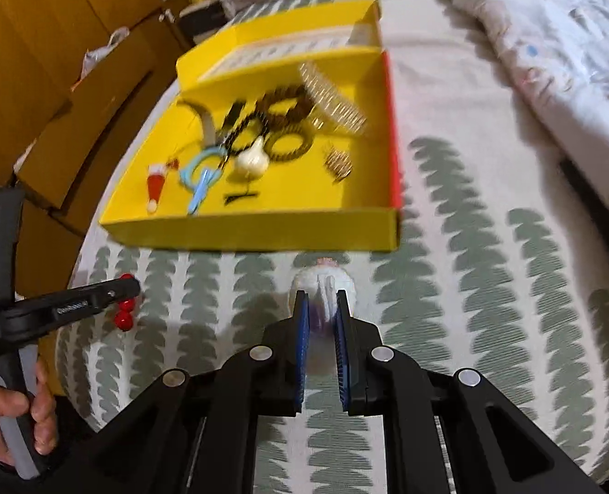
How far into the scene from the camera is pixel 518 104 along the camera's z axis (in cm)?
24.8

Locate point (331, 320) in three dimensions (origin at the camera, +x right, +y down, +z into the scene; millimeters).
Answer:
(10, 29, 110)

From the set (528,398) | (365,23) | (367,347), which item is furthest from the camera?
(365,23)

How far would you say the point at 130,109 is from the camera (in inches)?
37.42

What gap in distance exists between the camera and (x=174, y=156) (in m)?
0.38

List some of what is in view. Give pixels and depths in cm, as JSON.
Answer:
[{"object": "white fluffy hair clip", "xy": [321, 286], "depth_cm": 11.5}, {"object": "comb", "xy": [333, 98], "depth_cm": 26.3}]

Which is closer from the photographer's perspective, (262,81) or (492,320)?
(492,320)

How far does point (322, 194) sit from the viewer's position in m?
0.26

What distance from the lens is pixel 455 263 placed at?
19.8 centimetres

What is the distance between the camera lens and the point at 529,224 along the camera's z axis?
0.639 feet

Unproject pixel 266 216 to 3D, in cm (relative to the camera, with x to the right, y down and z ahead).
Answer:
(-2.7, -2.2, 20.3)

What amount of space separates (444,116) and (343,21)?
1.163 ft

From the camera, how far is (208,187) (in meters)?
0.31

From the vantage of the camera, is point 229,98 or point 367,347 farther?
point 229,98

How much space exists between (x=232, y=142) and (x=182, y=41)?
158.3 centimetres

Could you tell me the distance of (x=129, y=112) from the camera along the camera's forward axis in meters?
0.95

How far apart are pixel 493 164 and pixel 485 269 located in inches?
4.62

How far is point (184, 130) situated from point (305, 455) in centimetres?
46.2
